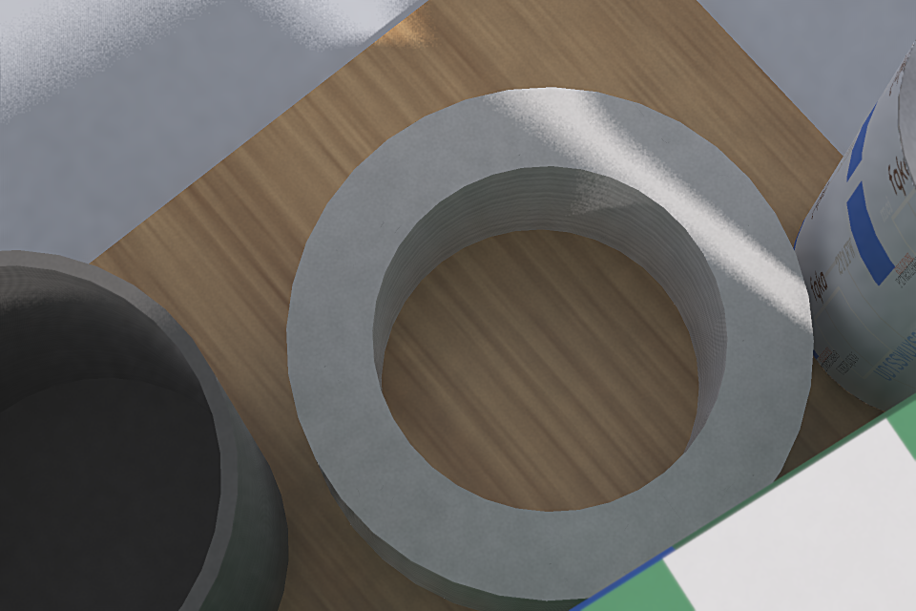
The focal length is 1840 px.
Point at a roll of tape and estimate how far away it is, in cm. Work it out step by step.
Position in the image: (581, 190)
Opposite edges: (321, 473), (762, 196)
Apparent size = √((762 − 321)² + (473 − 196)²) = 521 px
Physical size ≈ 11.3 cm
Distance from the camera = focal length × physical size ÷ apparent size = 1840 × 11.3 ÷ 521 = 39.9 cm
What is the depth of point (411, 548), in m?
0.382
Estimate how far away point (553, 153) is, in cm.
40.4
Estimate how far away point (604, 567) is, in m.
0.381
